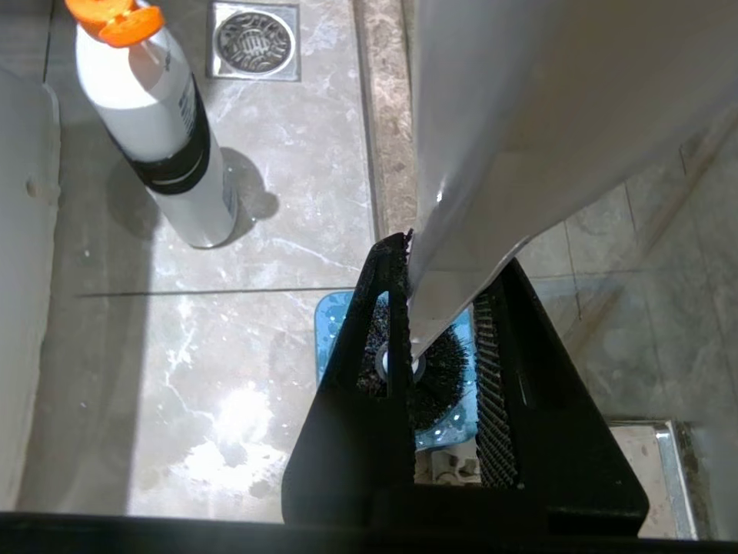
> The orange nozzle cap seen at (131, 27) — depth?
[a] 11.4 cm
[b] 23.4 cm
b
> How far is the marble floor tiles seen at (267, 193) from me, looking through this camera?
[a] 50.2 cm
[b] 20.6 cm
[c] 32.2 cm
a
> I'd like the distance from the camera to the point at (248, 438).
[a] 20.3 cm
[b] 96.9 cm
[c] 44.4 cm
c
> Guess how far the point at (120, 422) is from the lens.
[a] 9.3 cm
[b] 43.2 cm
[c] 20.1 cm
b
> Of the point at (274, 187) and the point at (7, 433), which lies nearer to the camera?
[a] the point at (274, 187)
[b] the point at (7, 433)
b
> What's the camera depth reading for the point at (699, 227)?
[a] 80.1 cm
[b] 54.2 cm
b
